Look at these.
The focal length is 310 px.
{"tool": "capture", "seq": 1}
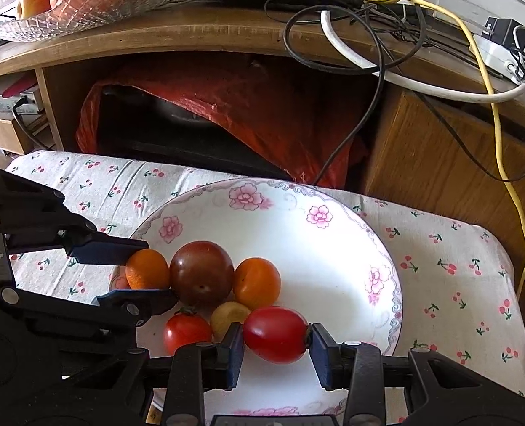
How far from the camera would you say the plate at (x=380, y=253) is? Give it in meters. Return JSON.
{"result_m": 0.198}
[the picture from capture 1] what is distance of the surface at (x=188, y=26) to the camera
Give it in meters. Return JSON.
{"result_m": 0.215}
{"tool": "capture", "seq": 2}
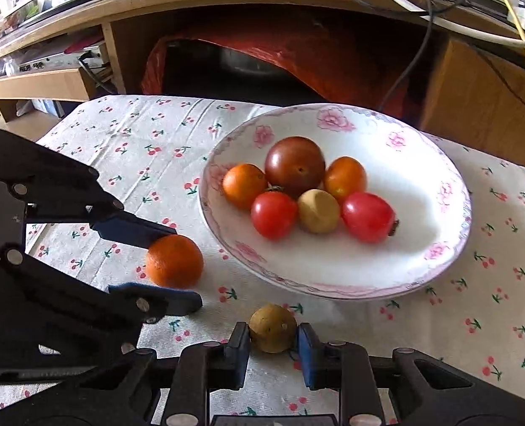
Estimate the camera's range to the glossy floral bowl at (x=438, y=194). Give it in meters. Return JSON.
{"result_m": 0.198}
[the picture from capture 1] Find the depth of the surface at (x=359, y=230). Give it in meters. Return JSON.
{"result_m": 0.213}
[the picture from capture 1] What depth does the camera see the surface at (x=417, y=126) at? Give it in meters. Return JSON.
{"result_m": 0.226}
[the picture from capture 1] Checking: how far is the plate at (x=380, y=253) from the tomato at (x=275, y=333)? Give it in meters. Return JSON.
{"result_m": 0.106}
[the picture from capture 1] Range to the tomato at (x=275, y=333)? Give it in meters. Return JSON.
{"result_m": 0.125}
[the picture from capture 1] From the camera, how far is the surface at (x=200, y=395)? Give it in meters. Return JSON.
{"result_m": 0.063}
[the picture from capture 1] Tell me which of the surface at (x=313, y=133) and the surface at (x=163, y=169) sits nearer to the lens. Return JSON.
{"result": "surface at (x=163, y=169)"}
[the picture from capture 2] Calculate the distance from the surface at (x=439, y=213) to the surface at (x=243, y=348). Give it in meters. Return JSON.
{"result_m": 0.159}
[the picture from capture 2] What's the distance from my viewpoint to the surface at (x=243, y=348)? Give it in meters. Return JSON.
{"result_m": 0.107}
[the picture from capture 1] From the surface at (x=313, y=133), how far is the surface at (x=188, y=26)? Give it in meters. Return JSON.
{"result_m": 0.219}
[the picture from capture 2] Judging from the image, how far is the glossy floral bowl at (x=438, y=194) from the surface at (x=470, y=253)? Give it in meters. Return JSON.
{"result_m": 0.049}
